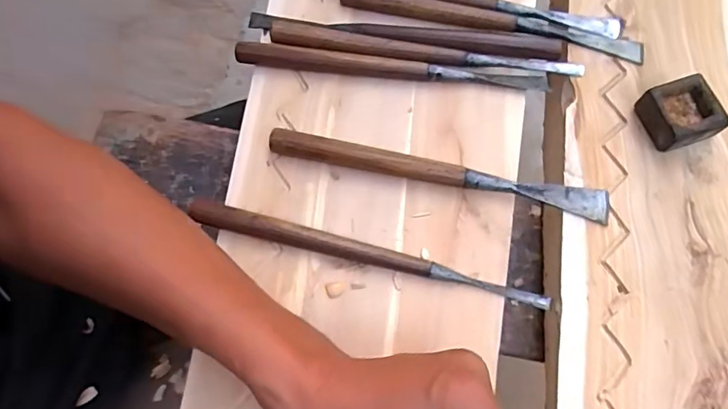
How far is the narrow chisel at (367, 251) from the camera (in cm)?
35.4
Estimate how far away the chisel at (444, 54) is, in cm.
41.7
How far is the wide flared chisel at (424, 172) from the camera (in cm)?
37.7
